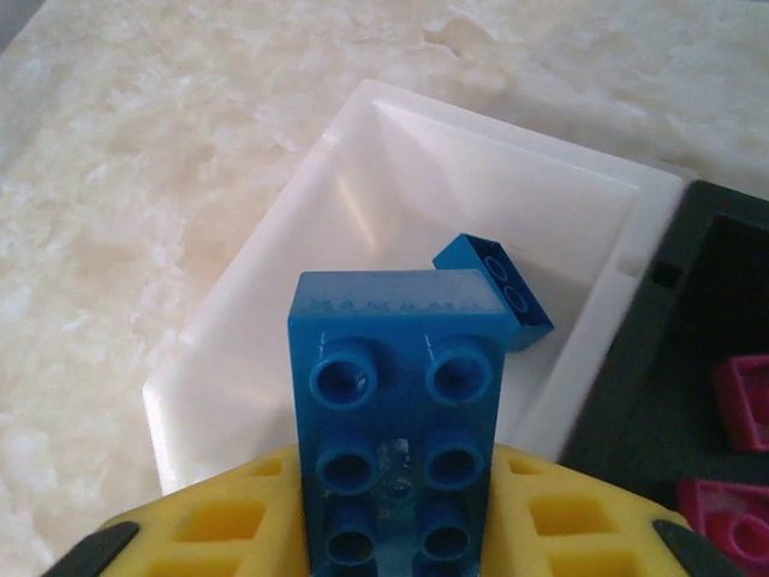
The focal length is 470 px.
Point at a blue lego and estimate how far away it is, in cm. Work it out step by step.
Location: (399, 349)
Edge pixels: (298, 423), (494, 423)
Size in pixels = 494 - 298 = 196 px
Physical size ~ 3.2 cm
Distance from the camera = focal length * physical size / size in pixels = 470 * 3.2 / 196 = 7.7 cm
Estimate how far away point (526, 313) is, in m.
0.20
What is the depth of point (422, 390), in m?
0.07
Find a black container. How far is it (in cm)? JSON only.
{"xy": [650, 432], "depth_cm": 18.6}
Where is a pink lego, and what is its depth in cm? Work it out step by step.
Location: (740, 379)
Edge pixels: (741, 357), (741, 450)
Size in pixels = 450 - 357 = 93 px
Physical size ~ 3.3 cm
Distance from the camera = focal length * physical size / size in pixels = 470 * 3.3 / 93 = 16.7 cm
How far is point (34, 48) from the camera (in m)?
0.38
